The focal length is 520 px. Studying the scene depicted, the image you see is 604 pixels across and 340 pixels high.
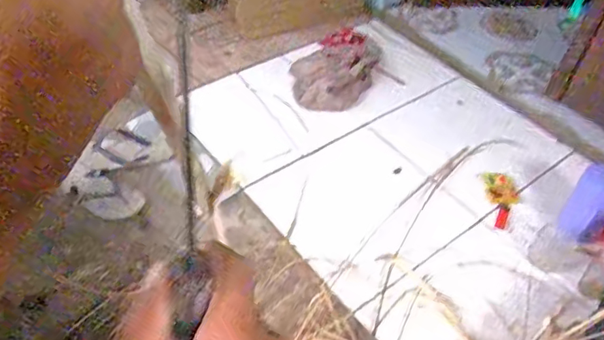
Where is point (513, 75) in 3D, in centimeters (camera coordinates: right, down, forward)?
(62.3, -27.8, 152.5)

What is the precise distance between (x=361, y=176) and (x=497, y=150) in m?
0.380

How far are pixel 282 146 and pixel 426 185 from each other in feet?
1.221

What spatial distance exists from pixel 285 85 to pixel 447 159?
0.489 metres

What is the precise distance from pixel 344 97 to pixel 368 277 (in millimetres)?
544

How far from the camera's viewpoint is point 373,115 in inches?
55.25

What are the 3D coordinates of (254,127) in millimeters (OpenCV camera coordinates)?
(-124, -110, 1353)

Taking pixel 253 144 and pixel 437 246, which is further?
pixel 253 144

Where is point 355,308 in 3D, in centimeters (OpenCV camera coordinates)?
(10.7, 27.4, 102.7)

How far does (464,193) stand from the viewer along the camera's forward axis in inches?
49.20

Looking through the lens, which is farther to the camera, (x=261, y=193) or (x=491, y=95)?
(x=491, y=95)

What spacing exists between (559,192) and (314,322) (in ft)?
2.191

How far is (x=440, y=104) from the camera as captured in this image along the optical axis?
1.460 m

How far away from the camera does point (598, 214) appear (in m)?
1.084

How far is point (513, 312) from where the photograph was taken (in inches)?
39.88

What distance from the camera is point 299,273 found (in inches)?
42.61

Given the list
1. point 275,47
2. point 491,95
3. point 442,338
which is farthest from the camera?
point 275,47

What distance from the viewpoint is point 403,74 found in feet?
5.011

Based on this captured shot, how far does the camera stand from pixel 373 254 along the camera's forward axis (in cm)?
110.5

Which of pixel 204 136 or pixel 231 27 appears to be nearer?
pixel 204 136

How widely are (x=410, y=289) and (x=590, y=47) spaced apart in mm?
835

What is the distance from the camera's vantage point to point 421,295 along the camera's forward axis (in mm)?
1043

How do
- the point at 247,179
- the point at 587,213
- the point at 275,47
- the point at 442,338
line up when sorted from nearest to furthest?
1. the point at 442,338
2. the point at 587,213
3. the point at 247,179
4. the point at 275,47
